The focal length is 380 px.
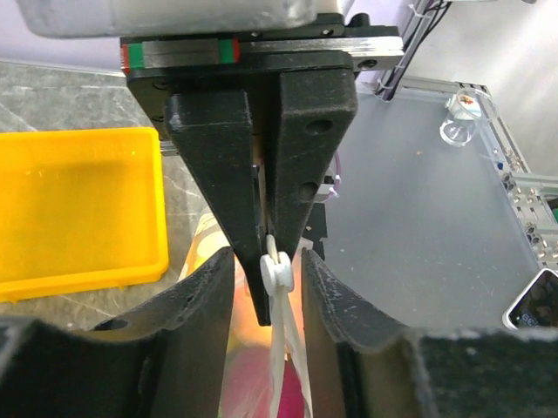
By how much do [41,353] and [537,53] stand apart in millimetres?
1332

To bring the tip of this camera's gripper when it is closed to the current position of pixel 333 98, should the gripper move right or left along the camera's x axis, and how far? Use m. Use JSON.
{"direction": "right", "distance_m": 0.019}

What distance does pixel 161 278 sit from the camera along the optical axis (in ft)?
1.702

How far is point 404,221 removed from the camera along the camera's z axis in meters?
0.646

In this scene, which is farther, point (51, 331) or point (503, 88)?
point (503, 88)

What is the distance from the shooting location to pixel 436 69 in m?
1.012

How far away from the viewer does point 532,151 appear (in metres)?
1.413

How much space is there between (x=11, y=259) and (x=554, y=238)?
87.6cm

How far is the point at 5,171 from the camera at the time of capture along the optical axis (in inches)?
22.36

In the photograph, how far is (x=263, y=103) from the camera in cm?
11.1

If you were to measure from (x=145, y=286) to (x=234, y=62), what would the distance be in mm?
468

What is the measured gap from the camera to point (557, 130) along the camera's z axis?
4.353ft

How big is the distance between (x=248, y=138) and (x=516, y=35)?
116.8 cm

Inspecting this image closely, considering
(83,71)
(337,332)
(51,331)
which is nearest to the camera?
(51,331)

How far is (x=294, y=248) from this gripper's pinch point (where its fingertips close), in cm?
1.1

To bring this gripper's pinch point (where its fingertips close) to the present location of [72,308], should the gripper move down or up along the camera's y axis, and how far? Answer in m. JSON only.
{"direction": "down", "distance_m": 0.109}

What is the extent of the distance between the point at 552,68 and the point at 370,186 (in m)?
0.851

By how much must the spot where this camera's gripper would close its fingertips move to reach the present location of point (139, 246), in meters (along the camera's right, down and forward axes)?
(-0.194, 0.036, 0.390)

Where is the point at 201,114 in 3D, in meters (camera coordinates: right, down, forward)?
(-0.020, -0.024, 0.097)

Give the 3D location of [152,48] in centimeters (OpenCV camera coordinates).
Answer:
(-3.2, -4.1, 9.5)

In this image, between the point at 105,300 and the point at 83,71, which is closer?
the point at 105,300

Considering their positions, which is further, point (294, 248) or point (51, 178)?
point (51, 178)

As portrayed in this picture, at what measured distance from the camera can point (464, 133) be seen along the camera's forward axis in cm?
79.2

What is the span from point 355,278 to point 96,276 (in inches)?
13.96

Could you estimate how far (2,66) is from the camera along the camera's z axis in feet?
2.274

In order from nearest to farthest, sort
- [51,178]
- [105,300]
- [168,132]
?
[168,132] < [105,300] < [51,178]

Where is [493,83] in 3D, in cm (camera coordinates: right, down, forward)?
(63.6, -37.2, 109.9)
